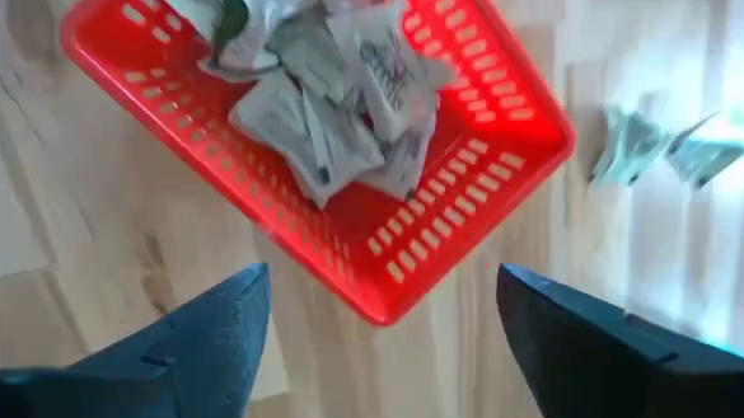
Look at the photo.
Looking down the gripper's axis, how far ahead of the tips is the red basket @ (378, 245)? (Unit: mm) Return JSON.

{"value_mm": 90}

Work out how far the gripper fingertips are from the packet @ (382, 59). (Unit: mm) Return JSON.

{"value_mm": 97}

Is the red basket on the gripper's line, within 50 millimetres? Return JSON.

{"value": true}

